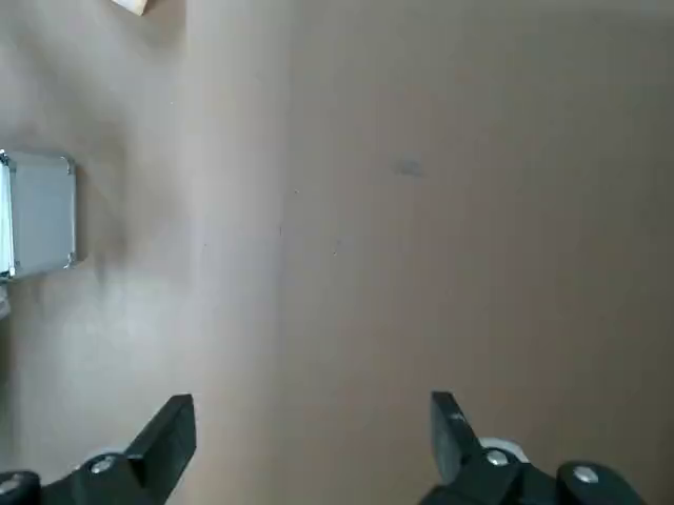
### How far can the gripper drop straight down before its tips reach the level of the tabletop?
The drop is 17.0 inches.

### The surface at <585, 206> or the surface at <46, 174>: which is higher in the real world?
It's the surface at <46, 174>.

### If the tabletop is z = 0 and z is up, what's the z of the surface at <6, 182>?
Its height is 4.8 inches.

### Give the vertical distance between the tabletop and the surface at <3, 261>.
It's 5.0 inches up.

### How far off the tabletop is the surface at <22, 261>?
It's 4.2 inches up.

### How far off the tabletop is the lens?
The camera is at 22.7 inches.

